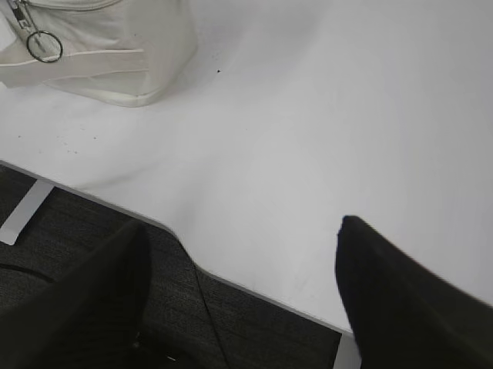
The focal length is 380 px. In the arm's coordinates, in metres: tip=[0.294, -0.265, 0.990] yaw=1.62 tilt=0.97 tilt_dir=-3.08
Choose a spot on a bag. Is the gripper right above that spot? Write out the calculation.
Bag: at (116, 54)
Where the gripper would land: (246, 337)
Error right in the picture ≈ -0.112 m
Error up in the picture ≈ 0.228 m
Picture right, in the arm's axes = (cos(yaw), sin(yaw)) = (cos(1.62), sin(1.62)) = (-0.049, 0.999)
Picture up, in the arm's axes = (-sin(yaw), cos(yaw)) = (-0.999, -0.049)
Move = error right × picture right + error up × picture up = -0.112 × (-0.049, 0.999) + 0.228 × (-0.999, -0.049) = (-0.222, -0.123) m
New position = tip + move = (0.294, -0.265) + (-0.222, -0.123) = (0.072, -0.388) m
Distance to move = √((-0.222)² + (-0.123)²) = 0.254 m
Lined up (within 0.02 m)? 0.254 ≥ 0.02, so no
